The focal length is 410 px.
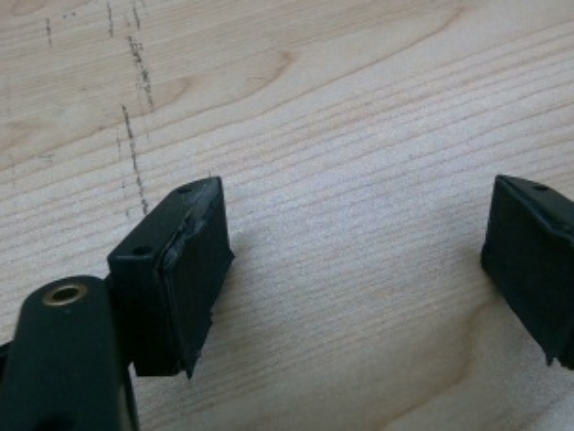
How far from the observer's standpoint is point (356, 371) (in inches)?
3.85

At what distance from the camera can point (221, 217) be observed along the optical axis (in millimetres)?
96

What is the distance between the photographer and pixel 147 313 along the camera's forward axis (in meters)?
0.071

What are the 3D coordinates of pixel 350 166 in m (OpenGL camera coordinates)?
(0.020, 0.015, -0.123)

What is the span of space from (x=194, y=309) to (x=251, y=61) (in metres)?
0.097

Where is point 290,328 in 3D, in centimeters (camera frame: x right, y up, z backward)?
(0.1, -2.9, -10.4)

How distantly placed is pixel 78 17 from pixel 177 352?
0.143 meters

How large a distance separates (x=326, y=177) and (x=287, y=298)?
38 millimetres

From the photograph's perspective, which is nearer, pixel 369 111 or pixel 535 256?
pixel 535 256

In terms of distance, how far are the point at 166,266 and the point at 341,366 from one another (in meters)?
0.052

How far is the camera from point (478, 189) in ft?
0.382

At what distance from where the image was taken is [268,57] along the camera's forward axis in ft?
0.476

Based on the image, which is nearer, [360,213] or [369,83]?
[360,213]

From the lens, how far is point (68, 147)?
0.134m

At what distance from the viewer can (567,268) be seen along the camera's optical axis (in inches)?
2.63

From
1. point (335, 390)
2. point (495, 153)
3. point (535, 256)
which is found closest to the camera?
point (535, 256)

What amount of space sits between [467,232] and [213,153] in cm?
7.9

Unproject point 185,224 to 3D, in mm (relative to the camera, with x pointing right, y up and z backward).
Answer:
(-19, -2, -80)

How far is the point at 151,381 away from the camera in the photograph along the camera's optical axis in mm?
101

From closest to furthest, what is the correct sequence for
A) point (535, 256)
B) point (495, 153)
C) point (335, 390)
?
point (535, 256)
point (335, 390)
point (495, 153)

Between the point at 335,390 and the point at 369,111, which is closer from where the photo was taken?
the point at 335,390

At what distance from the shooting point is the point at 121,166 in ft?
0.425
